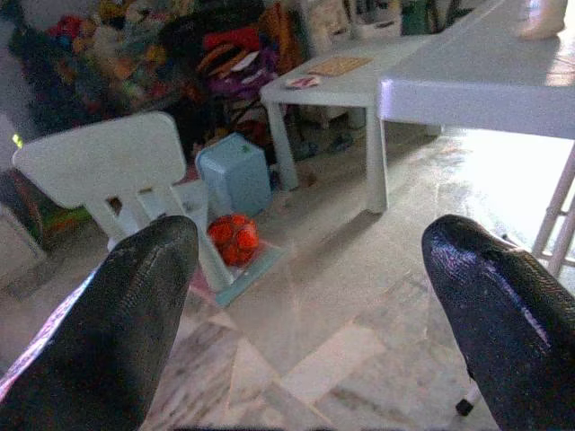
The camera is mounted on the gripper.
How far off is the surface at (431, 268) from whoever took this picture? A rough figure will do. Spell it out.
ninety-four millimetres
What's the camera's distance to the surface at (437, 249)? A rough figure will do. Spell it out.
eighty-nine millimetres
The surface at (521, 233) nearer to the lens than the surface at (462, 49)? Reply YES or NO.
NO
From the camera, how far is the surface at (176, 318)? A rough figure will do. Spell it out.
eighty-eight millimetres
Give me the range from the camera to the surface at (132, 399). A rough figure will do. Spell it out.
sixty-five millimetres
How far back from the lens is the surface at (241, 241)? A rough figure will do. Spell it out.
one thousand ninety-four millimetres
